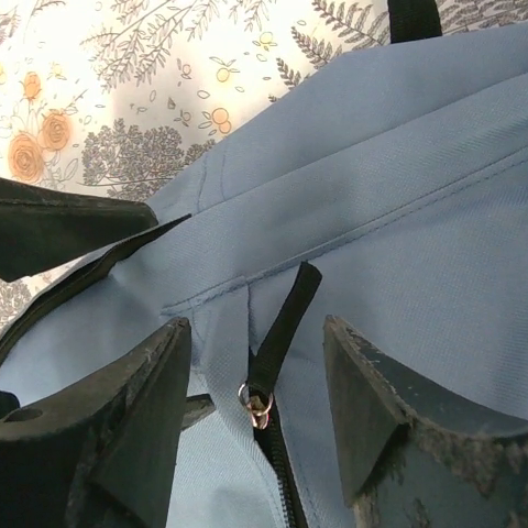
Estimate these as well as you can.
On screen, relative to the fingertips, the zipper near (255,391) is lower.
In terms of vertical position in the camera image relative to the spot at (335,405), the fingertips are further up.
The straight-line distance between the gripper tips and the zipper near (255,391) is 3 centimeters.
